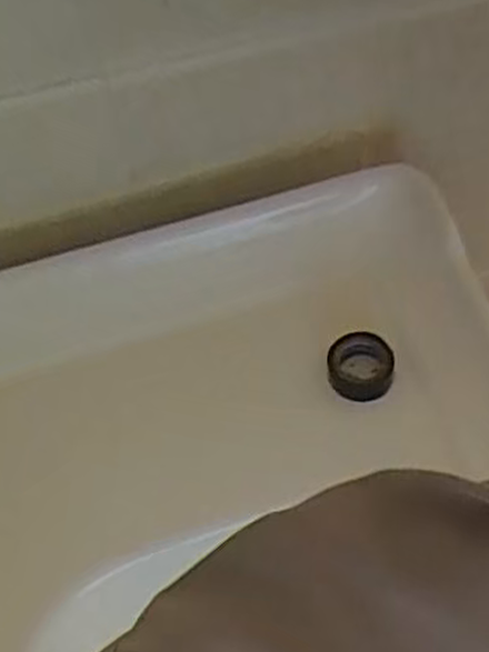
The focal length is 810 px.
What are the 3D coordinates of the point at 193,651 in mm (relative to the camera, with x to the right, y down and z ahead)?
(-15, 94, 229)

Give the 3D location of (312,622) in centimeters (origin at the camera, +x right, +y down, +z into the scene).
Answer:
(1.9, 8.6, 22.5)

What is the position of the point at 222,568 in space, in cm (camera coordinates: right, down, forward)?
(-0.7, 7.6, 25.1)

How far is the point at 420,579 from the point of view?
22.4 centimetres

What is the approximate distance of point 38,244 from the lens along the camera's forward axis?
2.000 ft

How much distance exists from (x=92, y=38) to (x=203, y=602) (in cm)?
36.7

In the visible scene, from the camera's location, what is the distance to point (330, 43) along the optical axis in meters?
0.564

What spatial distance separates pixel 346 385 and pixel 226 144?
0.641 feet

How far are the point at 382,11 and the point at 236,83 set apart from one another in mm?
106

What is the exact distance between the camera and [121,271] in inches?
23.02

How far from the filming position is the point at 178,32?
541 mm

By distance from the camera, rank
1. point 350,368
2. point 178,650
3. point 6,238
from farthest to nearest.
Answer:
point 6,238, point 350,368, point 178,650

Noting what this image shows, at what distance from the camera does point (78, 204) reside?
594 mm

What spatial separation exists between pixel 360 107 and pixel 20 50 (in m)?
0.242

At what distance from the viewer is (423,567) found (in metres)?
0.226

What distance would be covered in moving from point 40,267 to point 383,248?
229mm

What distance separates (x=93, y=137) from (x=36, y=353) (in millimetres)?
147

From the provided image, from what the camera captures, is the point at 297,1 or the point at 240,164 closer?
the point at 297,1

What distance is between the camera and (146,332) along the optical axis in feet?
1.954

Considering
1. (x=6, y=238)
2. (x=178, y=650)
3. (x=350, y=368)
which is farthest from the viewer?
(x=6, y=238)

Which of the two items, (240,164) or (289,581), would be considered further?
(240,164)

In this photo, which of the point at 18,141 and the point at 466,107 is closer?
the point at 18,141

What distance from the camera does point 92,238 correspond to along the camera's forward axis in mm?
616
